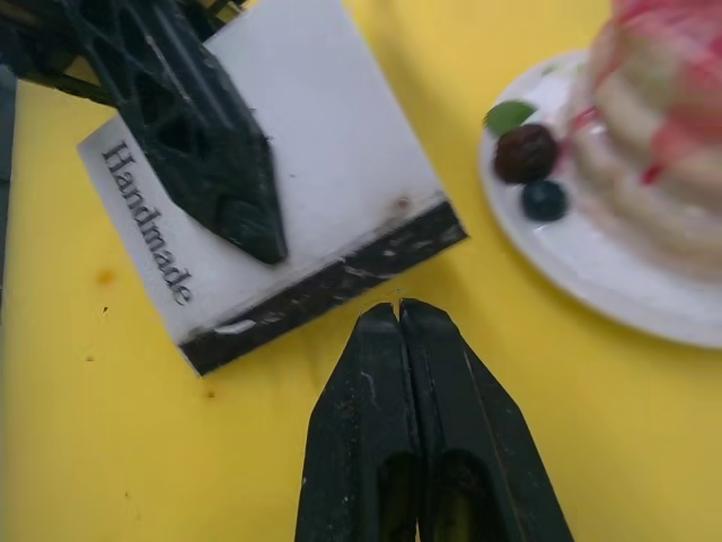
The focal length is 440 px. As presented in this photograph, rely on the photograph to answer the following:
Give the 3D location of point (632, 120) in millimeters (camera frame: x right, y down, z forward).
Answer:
(67, -37, 107)

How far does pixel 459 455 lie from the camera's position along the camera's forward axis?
0.192ft

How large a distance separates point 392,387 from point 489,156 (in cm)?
10.3

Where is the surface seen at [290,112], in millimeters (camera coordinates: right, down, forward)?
(-16, -36, 100)

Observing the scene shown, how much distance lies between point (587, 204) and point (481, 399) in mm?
89

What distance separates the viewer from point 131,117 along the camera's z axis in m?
0.10

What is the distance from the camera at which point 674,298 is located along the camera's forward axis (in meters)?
0.12

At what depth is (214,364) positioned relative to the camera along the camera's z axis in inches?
4.36

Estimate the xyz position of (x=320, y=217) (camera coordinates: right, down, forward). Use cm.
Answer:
(-0.9, -1.2, 10.1)

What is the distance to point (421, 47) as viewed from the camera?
189mm

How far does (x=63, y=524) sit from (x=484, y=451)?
112 millimetres

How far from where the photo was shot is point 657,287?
0.12 metres

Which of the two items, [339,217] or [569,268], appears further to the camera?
[569,268]

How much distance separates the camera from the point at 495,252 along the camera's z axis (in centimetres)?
14.1

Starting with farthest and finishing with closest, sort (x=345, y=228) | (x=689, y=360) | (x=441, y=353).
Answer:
(x=689, y=360), (x=345, y=228), (x=441, y=353)

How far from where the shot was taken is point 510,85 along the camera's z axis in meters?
0.16

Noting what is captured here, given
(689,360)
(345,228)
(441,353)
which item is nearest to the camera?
(441,353)

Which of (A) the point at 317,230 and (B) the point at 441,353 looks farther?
(A) the point at 317,230

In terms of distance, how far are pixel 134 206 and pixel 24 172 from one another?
91mm

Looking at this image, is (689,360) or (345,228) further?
(689,360)

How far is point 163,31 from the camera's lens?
89 millimetres

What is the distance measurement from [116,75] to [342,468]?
0.09 metres

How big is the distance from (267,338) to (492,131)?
0.333ft
